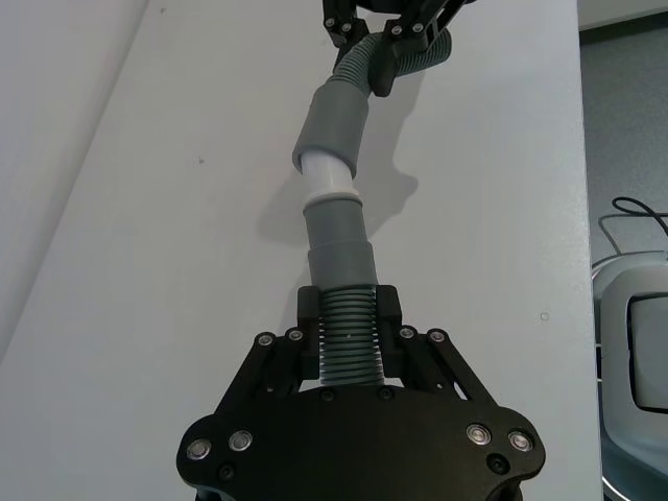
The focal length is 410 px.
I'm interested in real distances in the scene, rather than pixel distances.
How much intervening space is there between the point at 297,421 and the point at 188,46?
0.55 m

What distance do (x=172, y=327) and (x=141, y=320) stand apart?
0.03 metres

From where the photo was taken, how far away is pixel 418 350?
14.0cm

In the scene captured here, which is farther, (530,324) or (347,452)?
(530,324)

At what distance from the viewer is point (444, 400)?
0.349 ft

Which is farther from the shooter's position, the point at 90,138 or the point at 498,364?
the point at 90,138

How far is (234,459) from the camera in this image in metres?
0.09

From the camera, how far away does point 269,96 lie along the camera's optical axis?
1.444ft

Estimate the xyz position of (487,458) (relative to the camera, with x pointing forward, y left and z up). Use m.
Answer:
(0.092, -0.035, -0.046)

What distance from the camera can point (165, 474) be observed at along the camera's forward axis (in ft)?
0.91

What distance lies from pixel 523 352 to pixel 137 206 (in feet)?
1.18

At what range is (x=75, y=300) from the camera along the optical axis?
1.181 feet

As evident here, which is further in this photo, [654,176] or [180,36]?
[654,176]

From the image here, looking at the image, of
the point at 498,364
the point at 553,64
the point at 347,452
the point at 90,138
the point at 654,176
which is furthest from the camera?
the point at 654,176

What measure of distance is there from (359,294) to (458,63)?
32.7cm

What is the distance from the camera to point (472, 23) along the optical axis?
16.32 inches

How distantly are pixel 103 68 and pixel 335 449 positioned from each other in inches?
24.10

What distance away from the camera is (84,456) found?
0.958 ft

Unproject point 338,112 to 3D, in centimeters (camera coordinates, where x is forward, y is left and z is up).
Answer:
(18.8, -0.3, 6.4)

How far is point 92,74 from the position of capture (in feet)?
1.74

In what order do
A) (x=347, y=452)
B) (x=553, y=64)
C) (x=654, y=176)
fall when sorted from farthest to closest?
(x=654, y=176)
(x=553, y=64)
(x=347, y=452)

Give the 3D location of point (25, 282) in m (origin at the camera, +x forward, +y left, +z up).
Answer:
(0.398, 0.301, -0.030)

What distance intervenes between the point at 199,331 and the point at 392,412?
251 mm
